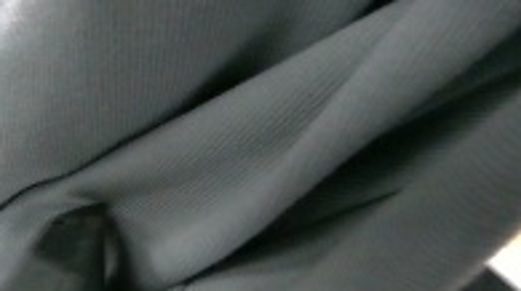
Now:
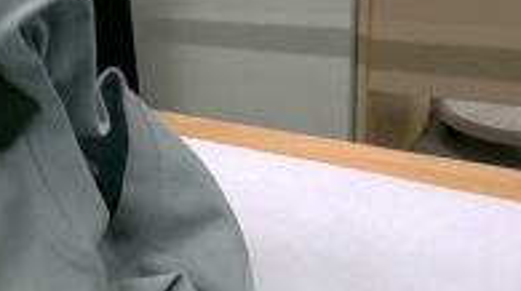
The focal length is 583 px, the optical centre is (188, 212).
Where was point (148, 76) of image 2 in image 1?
hidden
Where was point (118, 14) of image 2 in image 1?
hidden
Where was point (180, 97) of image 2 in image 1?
hidden
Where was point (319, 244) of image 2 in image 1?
out of view
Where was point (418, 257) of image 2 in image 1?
out of view
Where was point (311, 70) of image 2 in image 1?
out of view
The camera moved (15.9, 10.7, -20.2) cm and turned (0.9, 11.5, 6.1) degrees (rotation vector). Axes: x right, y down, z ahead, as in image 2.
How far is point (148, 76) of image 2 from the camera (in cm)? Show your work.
In image 1: hidden, so can't triangulate
Depth by eye ≈ 185.1 cm
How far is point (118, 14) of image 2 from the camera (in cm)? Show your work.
In image 1: hidden, so can't triangulate
Depth by eye ≈ 157.1 cm
